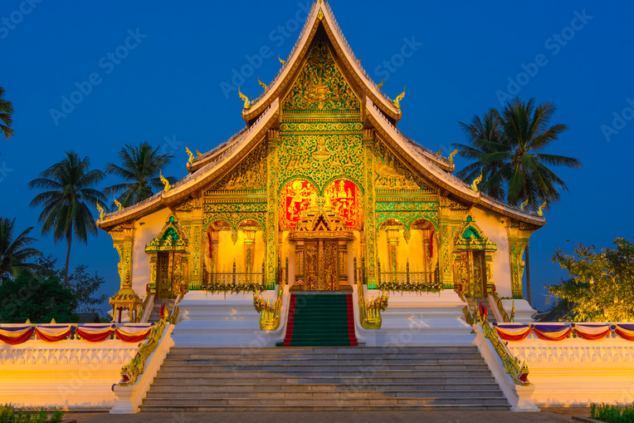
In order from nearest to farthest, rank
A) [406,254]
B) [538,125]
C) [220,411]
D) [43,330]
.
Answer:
[220,411] < [43,330] < [406,254] < [538,125]

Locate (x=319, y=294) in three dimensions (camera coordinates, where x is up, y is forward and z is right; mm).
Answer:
(-2931, 18958, 73)

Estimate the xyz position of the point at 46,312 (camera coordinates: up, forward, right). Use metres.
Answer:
(-4.90, 25.97, -13.08)

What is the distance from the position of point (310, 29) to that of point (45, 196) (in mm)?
24466

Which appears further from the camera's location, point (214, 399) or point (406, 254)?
point (406, 254)

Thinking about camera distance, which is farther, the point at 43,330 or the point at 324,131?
the point at 324,131

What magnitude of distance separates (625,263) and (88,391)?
1512 centimetres

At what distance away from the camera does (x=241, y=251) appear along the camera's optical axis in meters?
21.9

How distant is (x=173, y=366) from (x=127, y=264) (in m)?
8.34

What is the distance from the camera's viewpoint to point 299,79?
66.1ft

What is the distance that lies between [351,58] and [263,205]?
20.8ft

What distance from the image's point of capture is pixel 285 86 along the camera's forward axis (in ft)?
65.2

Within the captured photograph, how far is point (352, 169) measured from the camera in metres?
19.2

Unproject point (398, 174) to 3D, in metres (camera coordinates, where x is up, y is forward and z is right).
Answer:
(1.30, 19.16, 2.91)

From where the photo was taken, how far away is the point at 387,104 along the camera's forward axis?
2115 cm

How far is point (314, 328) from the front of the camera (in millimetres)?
15937

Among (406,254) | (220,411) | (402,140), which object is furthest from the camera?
(406,254)

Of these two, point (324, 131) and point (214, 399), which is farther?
point (324, 131)

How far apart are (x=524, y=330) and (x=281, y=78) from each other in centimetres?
1192

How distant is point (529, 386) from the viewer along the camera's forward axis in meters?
11.6

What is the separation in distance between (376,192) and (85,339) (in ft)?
34.1

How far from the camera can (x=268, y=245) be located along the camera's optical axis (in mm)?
18690

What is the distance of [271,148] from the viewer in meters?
19.3
